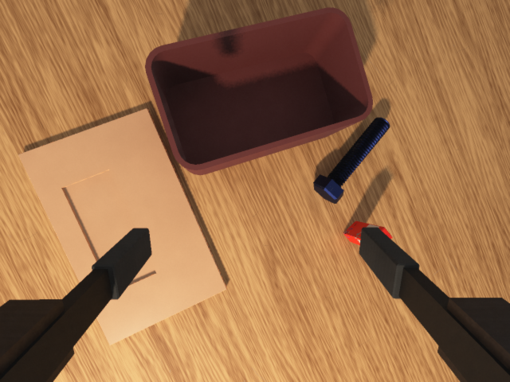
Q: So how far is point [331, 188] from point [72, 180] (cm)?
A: Approx. 25.9 cm.
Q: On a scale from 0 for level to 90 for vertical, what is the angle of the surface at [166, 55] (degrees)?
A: Approx. 90°.
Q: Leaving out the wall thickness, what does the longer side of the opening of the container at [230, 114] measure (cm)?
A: Approx. 17.3 cm.
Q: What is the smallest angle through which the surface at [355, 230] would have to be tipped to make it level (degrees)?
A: Approx. 90°.
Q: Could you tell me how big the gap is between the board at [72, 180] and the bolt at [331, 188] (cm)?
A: Approx. 13.1 cm.
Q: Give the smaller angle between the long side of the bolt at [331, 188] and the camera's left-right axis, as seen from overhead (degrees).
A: Approx. 49°.
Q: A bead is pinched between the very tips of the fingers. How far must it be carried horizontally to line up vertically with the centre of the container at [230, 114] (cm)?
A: Approx. 11.6 cm.
